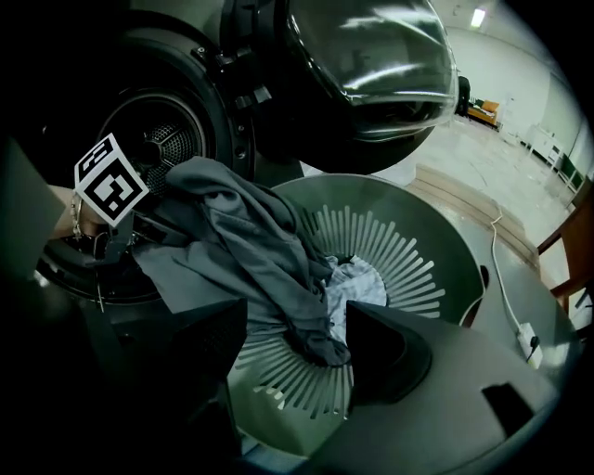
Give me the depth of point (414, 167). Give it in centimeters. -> I'd estimate 59.1cm.
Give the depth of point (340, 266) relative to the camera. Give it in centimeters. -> The depth is 37.1cm.
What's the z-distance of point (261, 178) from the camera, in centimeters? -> Its depth is about 25.8cm.
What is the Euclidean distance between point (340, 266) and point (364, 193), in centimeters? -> Approximately 23.4cm.
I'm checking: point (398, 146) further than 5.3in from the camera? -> yes
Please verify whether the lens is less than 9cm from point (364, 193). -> no
